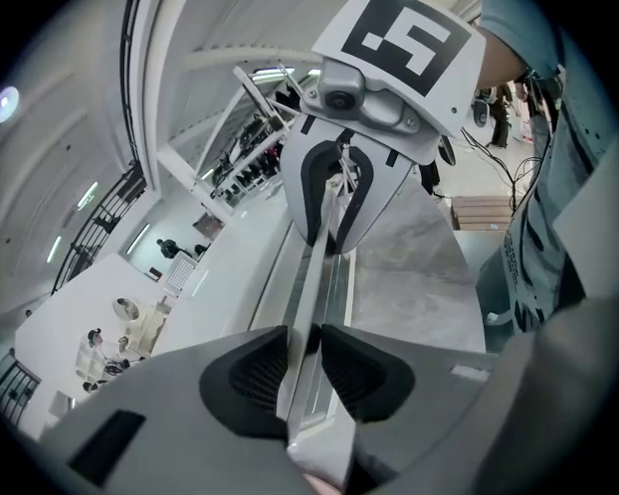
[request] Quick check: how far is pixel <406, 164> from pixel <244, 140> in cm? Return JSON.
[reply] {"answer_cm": 157.9}
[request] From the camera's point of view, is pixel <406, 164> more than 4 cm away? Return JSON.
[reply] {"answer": true}
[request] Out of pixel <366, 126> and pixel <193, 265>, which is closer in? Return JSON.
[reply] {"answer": "pixel <366, 126>"}
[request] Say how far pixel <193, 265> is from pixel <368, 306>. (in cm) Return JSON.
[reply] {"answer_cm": 152.4}
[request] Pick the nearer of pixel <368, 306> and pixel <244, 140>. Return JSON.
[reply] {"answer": "pixel <368, 306>"}
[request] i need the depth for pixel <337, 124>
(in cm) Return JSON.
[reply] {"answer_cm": 8.5}
